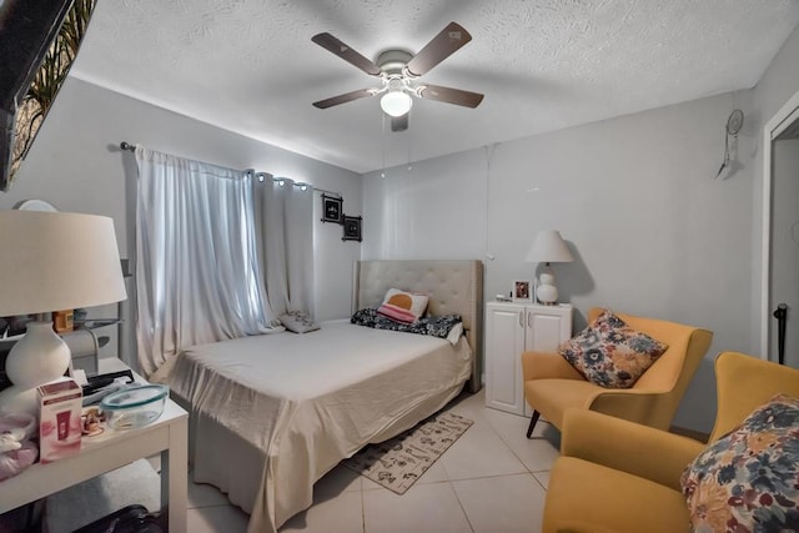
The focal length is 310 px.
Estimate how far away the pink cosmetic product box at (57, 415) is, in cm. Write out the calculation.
Endpoints: (59, 379), (62, 457)
Physical size ≈ 21.7 cm
Size in pixels = √((62 − 59)² + (457 − 379)²) = 78 px
Distance = focal length × physical size / size in pixels = 310 × 21.7 / 78 = 86.2 cm
